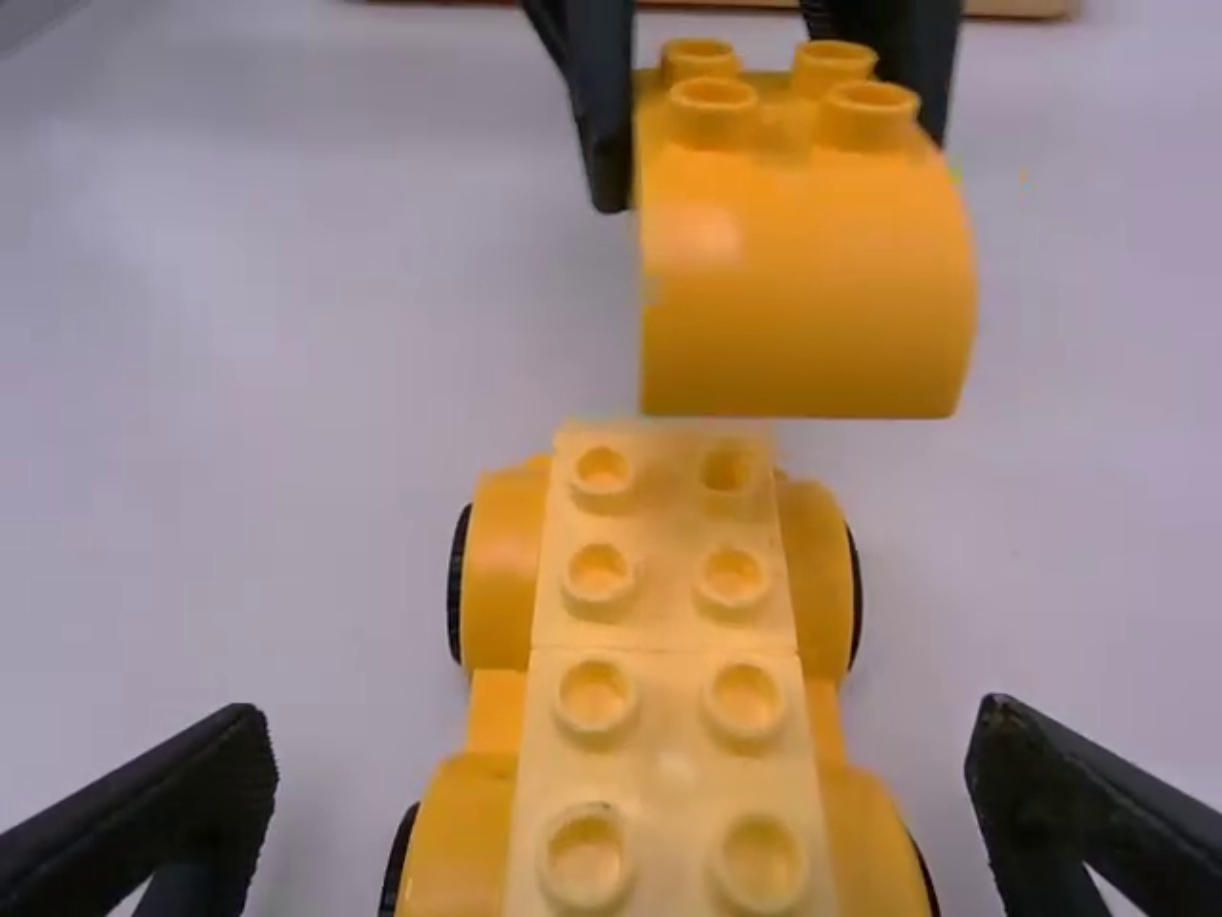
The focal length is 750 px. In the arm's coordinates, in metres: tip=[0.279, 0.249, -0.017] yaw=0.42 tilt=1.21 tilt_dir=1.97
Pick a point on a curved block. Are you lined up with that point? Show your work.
Curved block: at (804, 287)
Where the gripper would land, going straight down: (618, 742)
Error right in the picture: about 0.015 m
Error up in the picture: about 0.019 m
Picture right, in the arm's axes = (cos(yaw), sin(yaw)) = (cos(0.42), sin(0.42)) = (0.913, 0.408)
Picture up, in the arm's axes = (-sin(yaw), cos(yaw)) = (-0.408, 0.913)
Move = error right * picture right + error up * picture up = 0.015 * (0.913, 0.408) + 0.019 * (-0.408, 0.913) = (0.006, 0.023) m
Target = tip + move = (0.279, 0.249) + (0.006, 0.023) = (0.285, 0.272) m
Distance to move = sqrt(0.006^2 + 0.023^2) = 0.024 m
Lined up (within 0.02 m)? 0.024 >= 0.02, so no
